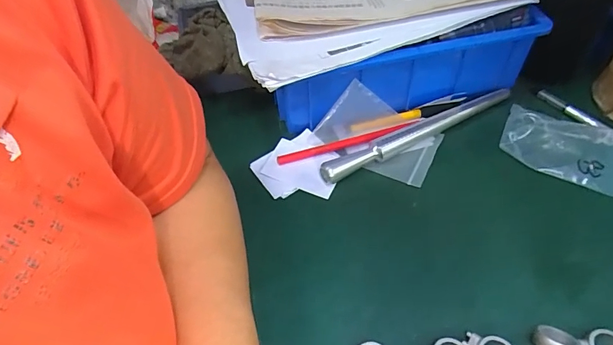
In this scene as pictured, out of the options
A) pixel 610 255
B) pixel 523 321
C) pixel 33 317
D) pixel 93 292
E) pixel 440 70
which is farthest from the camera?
pixel 440 70

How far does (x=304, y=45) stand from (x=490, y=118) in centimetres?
22.4

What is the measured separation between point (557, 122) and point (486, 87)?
78 mm

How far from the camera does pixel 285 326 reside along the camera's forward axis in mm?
312

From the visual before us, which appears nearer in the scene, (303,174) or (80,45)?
(80,45)

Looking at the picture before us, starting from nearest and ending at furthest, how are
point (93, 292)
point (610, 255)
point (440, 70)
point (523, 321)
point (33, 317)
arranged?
point (33, 317)
point (93, 292)
point (523, 321)
point (610, 255)
point (440, 70)

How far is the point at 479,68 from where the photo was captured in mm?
430

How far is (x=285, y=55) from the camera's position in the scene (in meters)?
0.40

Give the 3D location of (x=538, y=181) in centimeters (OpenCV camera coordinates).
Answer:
(21.6, 0.8, 38.9)

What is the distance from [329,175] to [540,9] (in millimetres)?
279

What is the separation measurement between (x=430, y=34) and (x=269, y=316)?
302mm

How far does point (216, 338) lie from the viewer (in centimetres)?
21.4

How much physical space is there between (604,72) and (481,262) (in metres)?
0.28

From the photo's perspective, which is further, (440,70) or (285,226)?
(440,70)

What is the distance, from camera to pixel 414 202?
387 millimetres

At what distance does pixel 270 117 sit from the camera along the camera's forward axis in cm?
47.3

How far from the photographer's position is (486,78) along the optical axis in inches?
17.43

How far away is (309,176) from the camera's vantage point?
0.40m

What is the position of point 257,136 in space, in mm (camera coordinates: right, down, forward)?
(-55, -41, 455)

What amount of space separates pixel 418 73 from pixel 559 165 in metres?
0.16

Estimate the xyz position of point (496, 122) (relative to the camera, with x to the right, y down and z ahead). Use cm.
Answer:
(20.7, -5.4, 44.9)

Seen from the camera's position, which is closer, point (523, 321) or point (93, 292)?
point (93, 292)

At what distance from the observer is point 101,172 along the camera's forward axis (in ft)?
0.55
